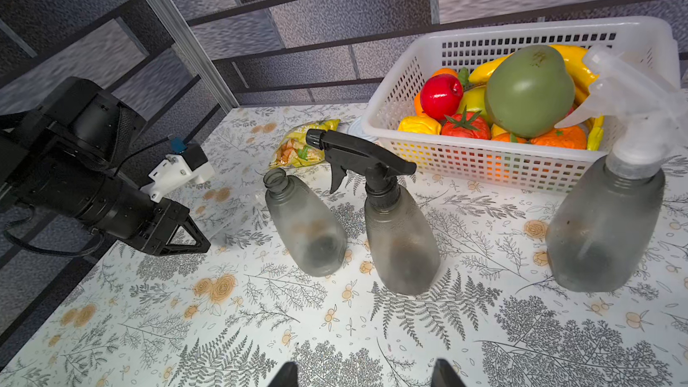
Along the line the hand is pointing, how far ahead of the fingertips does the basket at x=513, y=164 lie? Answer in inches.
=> 10.8
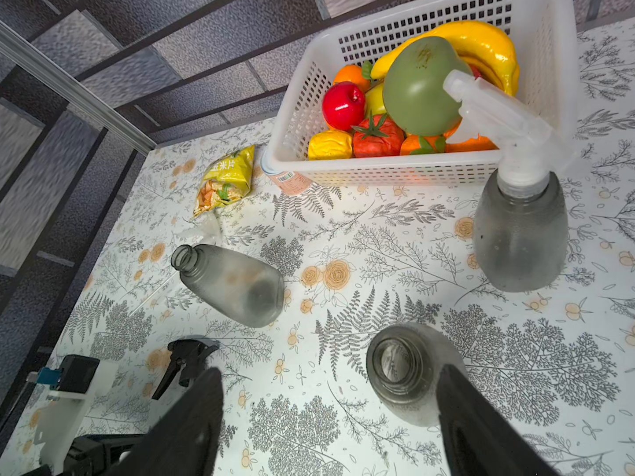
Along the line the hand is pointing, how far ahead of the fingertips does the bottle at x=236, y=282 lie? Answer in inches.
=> 8.4
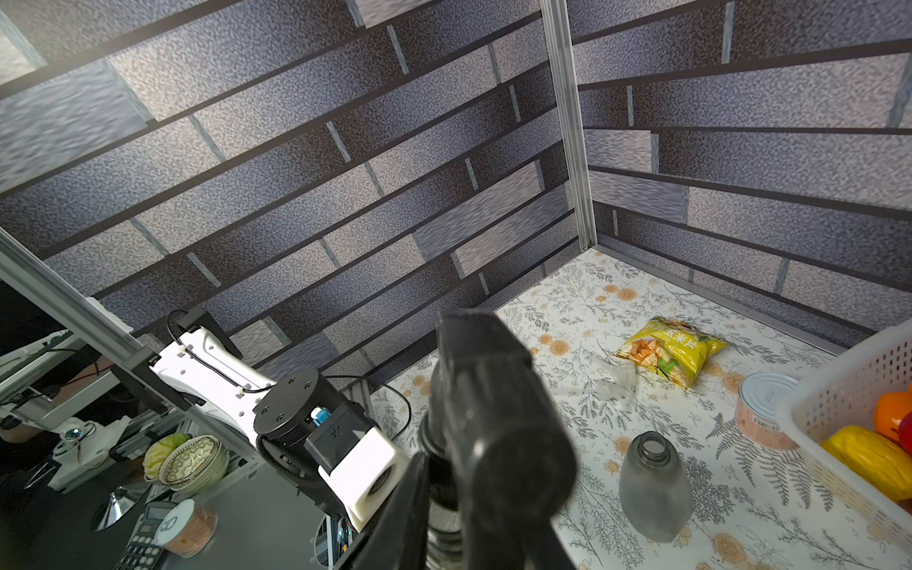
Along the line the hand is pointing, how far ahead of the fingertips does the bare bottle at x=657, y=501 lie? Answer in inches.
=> 6.4
